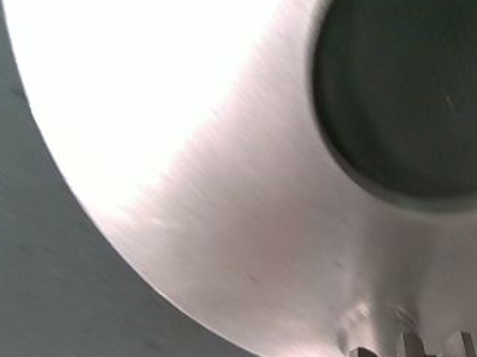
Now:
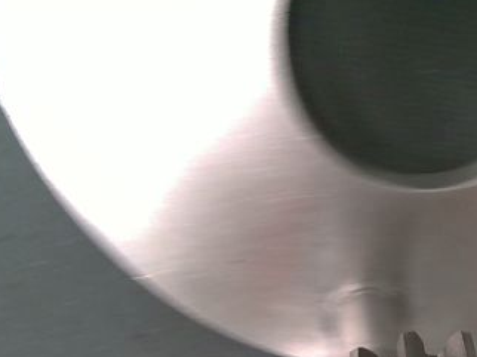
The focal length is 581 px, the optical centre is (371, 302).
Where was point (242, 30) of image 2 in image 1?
[277, 63]
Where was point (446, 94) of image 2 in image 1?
[468, 124]
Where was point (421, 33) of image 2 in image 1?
[448, 66]
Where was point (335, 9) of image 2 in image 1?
[365, 40]
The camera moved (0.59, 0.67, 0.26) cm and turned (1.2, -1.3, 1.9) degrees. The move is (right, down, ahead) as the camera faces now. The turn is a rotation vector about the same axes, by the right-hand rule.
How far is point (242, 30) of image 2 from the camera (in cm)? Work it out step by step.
Same point in image 1: (277, 63)
Lens distortion: small
Corrected for the turn = (277, 63) rotated by (-1.2, 1.3, -1.9) degrees = (284, 81)
Disparity in y = 81 - 30 = 51 px
Pixels from centre = 81 - 302 = -221 px
Depth = (focal length × move down - pixels from centre × move ahead) / disparity = (581 × 0.67 - (-221) × 0.26) / 51 = (389.27 - (-57.46)) / 51 = 446.73 / 51 = 8.8 cm
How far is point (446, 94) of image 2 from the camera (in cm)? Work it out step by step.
Same point in image 1: (468, 124)
Lens distortion: small
Corrected for the turn = (468, 124) rotated by (-1.2, 1.3, -1.9) degrees = (475, 133)
Disparity in y = 133 - 94 = 39 px
Pixels from centre = 133 - 302 = -169 px
Depth = (focal length × move down - pixels from centre × move ahead) / disparity = (581 × 0.67 - (-169) × 0.26) / 39 = (389.27 - (-43.94)) / 39 = 433.21 / 39 = 11.1 cm
